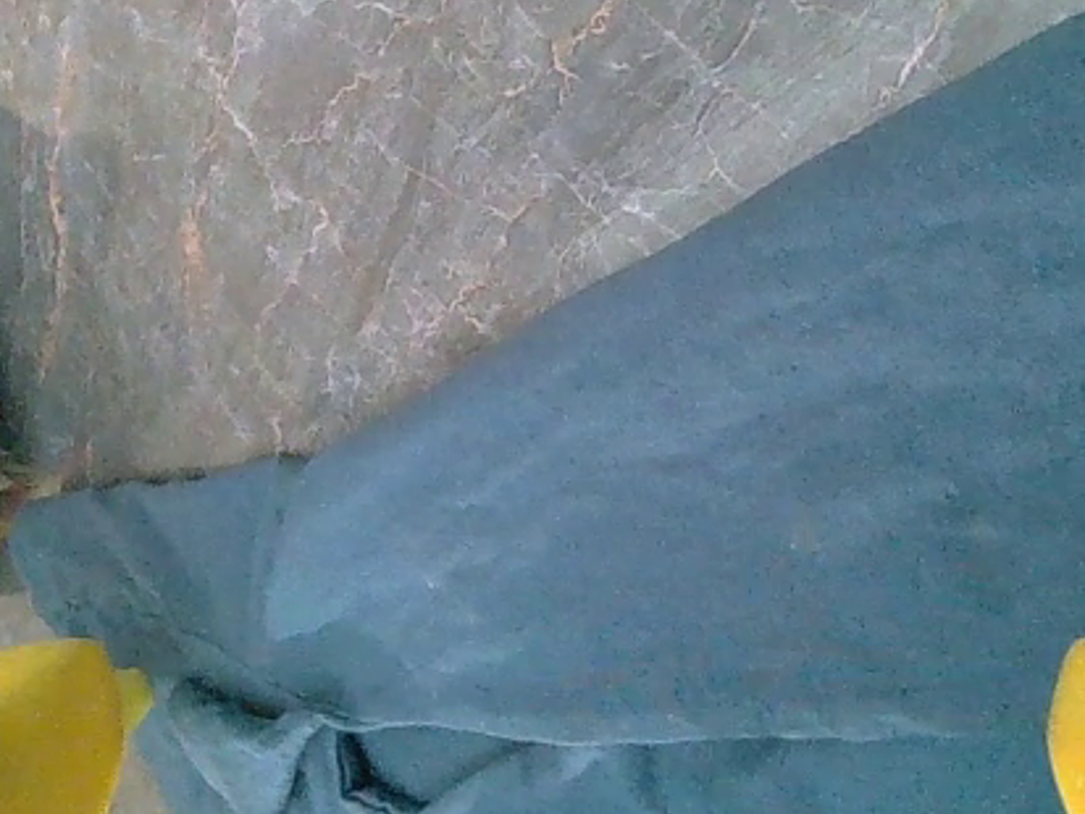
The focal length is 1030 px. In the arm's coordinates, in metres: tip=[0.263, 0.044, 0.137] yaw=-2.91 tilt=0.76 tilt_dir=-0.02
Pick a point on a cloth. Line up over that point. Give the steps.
Cloth: at (671, 626)
Where the gripper would land: (1054, 359)
Offset right in the picture ≈ -0.076 m
Offset up in the picture ≈ -0.083 m
Picture right, in the arm's axes = (cos(yaw), sin(yaw)) = (cos(-2.91), sin(-2.91)) = (-0.973, -0.230)
Picture up, in the arm's axes = (-sin(yaw), cos(yaw)) = (0.230, -0.973)
Move = offset right × picture right + offset up × picture up = -0.076 × (-0.973, -0.230) + (-0.083) × (0.230, -0.973) = (0.055, 0.098) m
Target = tip + move = (0.263, 0.044) + (0.055, 0.098) = (0.318, 0.142) m
Distance to move = √(0.055² + 0.098²) = 0.112 m
Lined up before moving (within 0.02 m)? 0.112 ≥ 0.02, so no
